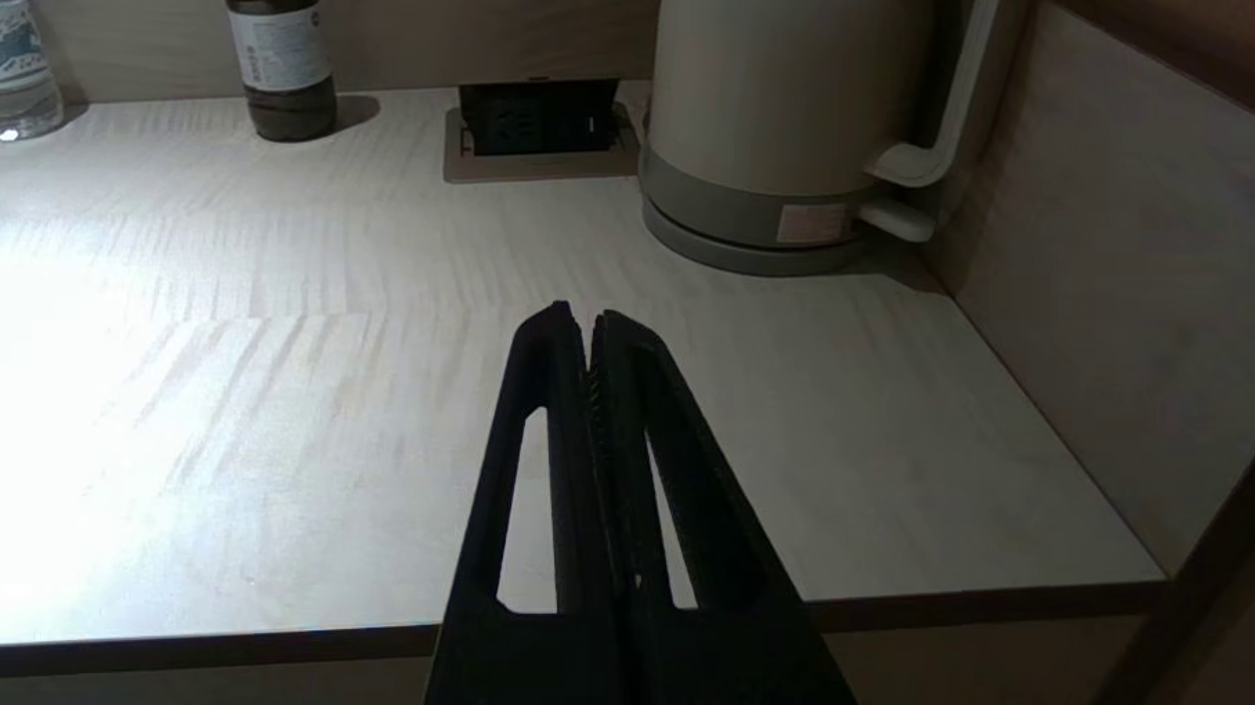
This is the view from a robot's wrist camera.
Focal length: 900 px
Find the distance between the white care label located at (282, 61) and the camera. Answer: 61.6cm, roughly.
Tell me if the white care label located at (282, 61) is wider than 4cm. Answer: yes
